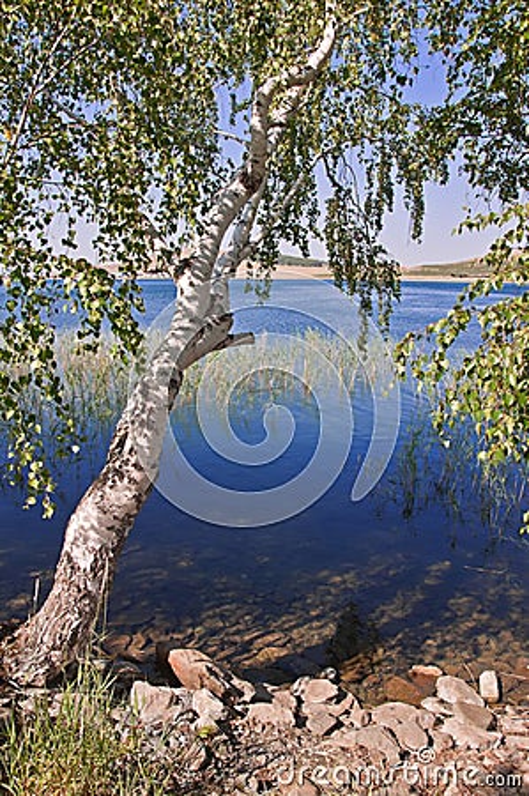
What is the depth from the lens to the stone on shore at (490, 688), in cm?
569.5
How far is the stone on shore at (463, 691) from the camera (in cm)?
544.9
